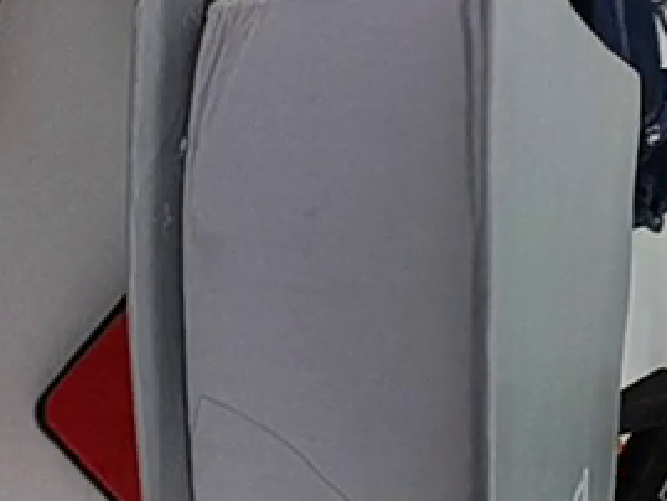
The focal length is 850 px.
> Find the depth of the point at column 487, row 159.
Roughly 3.1 inches from the viewpoint.
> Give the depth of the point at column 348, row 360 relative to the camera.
That's 3.4 inches.
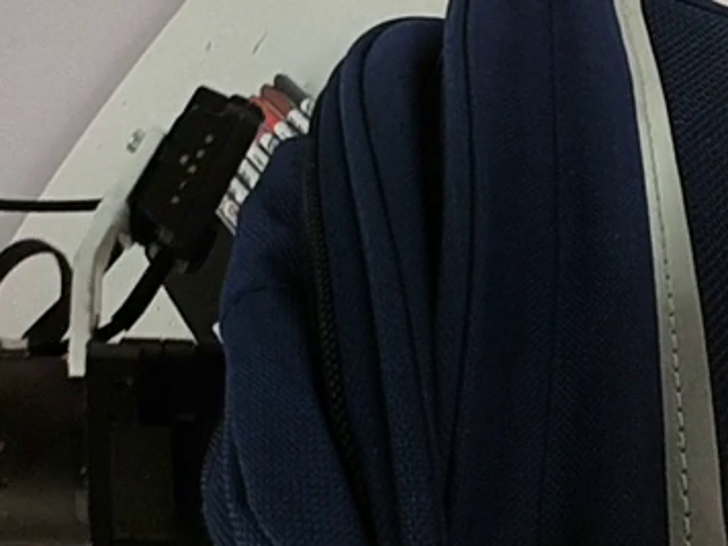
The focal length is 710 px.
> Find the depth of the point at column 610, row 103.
Roughly 5.9 inches from the viewpoint.
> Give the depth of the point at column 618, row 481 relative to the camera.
That's 4.8 inches.
